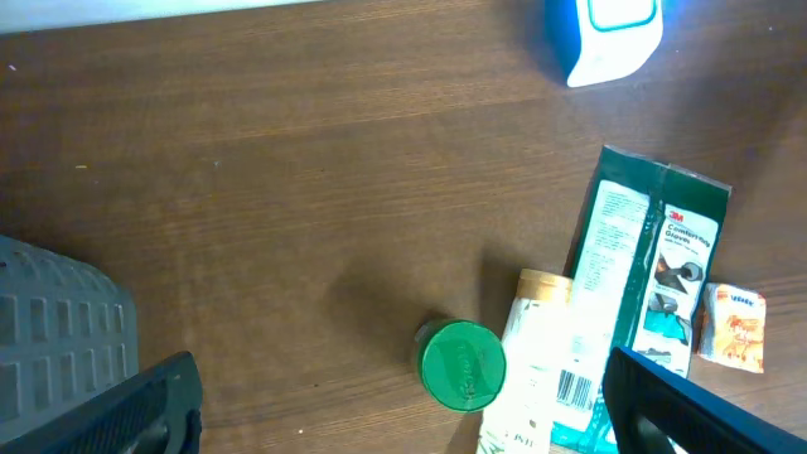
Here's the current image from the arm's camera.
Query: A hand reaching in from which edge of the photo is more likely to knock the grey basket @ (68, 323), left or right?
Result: left
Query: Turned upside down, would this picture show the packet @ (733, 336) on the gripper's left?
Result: yes
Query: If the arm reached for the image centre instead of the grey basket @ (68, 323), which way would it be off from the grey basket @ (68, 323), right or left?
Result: right
